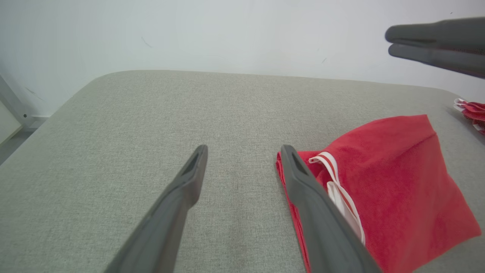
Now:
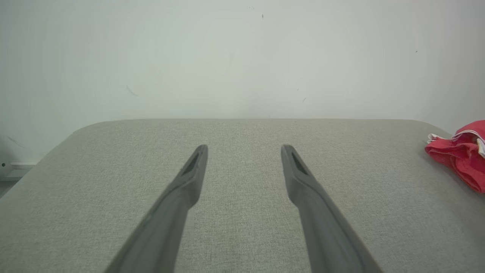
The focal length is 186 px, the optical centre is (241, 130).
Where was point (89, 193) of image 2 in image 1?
[115, 130]
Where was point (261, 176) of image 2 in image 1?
[283, 123]
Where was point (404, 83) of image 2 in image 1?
hidden
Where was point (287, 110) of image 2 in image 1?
[305, 70]
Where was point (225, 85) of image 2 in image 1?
[243, 39]
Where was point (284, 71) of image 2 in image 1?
[307, 26]
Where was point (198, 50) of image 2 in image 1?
out of view
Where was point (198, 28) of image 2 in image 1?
out of view
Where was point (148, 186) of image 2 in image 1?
[172, 126]
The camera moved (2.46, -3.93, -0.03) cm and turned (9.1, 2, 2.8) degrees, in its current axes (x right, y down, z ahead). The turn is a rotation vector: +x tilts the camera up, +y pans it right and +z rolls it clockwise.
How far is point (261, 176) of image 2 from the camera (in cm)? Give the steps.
Match in image 1: (283, 123)
Lens distortion: small
Without the rotation = (283, 123) rotated by (-9.1, -2, -2.8) degrees = (277, 151)
Parallax in y = 151 − 176 = -25 px
Pixels from centre = 151 − 130 = 21 px
Depth = (focal length × move down − pixels from centre × move ahead) / parallax = (186 × (-3.93) − 21 × (-0.03)) / (-25) = (-730.98 − (-0.63)) / (-25) = -730.35 / (-25) = 29.2 cm
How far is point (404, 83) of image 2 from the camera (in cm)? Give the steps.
Match in image 1: hidden, so can't triangulate
Depth by eye ≈ 67.0 cm
